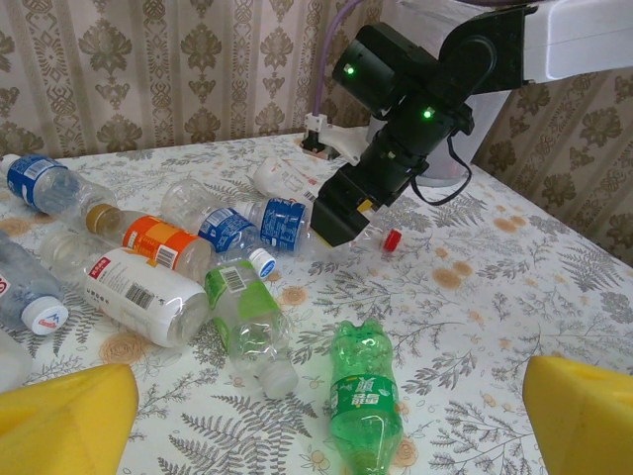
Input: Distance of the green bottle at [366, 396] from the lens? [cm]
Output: Around 31.4 centimetres.
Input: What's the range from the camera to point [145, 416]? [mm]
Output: About 328 millimetres.
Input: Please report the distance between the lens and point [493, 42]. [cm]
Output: Its depth is about 29.8 centimetres.
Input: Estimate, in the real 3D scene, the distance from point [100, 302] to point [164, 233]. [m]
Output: Somewhere around 0.095 metres.
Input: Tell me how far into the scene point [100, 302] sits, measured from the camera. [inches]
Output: It's roughly 14.2 inches from the lens.
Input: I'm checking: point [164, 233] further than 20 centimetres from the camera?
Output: Yes
